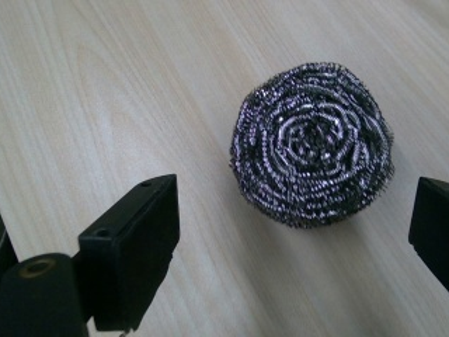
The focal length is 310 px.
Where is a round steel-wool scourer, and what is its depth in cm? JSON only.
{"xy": [310, 143], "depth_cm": 10.1}
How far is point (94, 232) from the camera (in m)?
0.063
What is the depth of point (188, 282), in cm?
13.3
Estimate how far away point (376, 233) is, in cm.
13.2
